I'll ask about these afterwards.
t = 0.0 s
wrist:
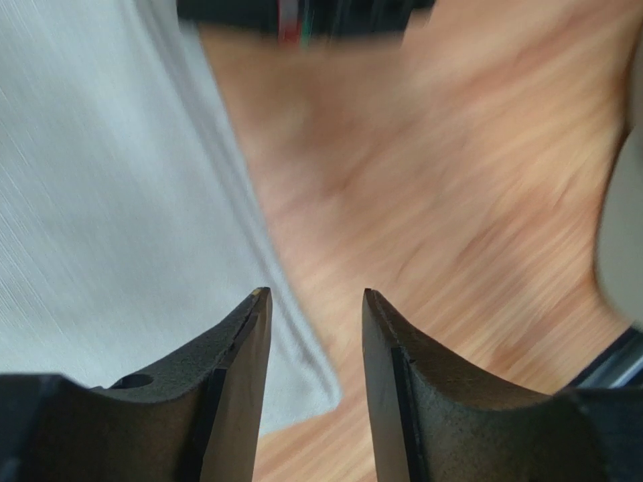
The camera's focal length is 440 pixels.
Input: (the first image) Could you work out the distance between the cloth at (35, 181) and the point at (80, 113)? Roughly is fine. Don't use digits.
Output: four centimetres
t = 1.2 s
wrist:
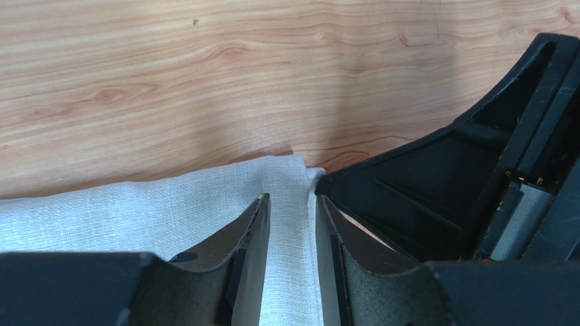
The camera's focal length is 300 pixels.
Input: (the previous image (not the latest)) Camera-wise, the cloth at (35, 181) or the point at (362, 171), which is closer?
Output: the cloth at (35, 181)
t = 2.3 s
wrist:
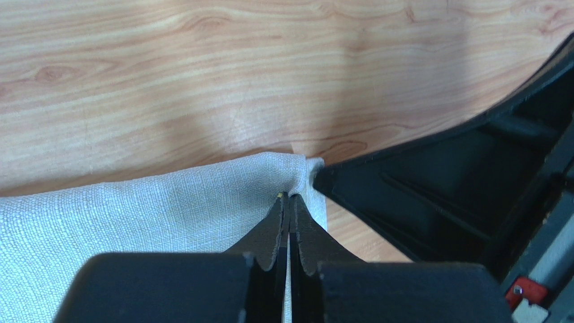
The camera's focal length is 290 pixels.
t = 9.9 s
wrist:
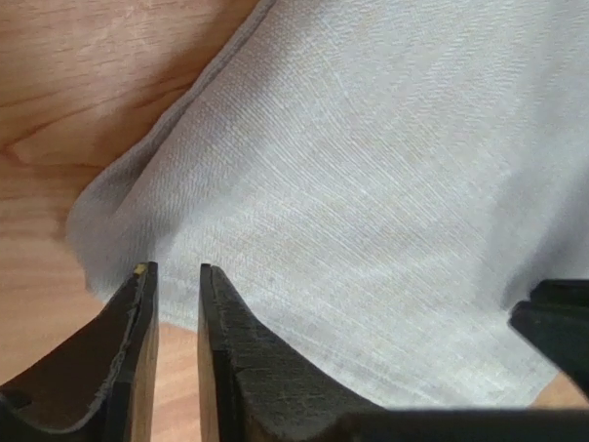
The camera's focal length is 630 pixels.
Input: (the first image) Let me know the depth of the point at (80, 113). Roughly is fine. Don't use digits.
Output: nineteen centimetres
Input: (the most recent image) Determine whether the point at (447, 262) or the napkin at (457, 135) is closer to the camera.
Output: the napkin at (457, 135)
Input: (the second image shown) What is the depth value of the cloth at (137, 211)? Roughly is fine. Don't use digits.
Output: fifteen centimetres
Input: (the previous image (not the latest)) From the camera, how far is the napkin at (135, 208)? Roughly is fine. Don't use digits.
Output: twelve centimetres
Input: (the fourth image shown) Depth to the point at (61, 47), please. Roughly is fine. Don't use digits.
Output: thirteen centimetres
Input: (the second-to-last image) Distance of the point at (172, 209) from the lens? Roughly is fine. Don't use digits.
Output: thirteen centimetres
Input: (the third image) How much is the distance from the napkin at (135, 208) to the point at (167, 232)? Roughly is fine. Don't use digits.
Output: two centimetres
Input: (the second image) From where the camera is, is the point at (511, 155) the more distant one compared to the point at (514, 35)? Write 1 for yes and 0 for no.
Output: 0
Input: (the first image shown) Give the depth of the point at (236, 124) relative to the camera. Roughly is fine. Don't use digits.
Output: twenty-two centimetres
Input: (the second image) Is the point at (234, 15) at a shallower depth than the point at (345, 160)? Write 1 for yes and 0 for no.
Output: 1
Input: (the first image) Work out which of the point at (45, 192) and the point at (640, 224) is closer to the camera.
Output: the point at (45, 192)
